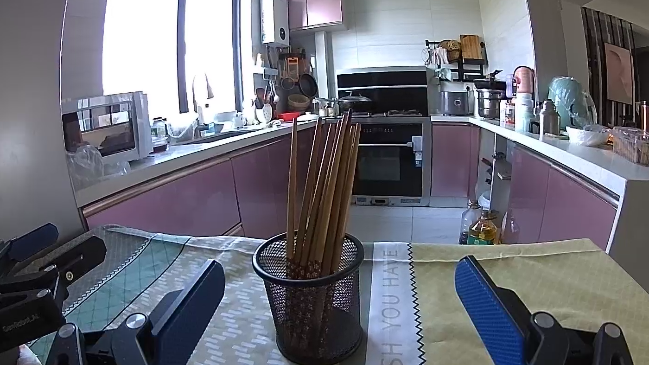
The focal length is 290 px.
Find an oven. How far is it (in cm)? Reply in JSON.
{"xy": [391, 174], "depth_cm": 241.3}
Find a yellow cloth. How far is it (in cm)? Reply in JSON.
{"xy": [569, 279], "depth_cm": 25.2}
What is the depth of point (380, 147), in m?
2.363
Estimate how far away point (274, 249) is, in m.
0.242
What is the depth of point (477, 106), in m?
2.107
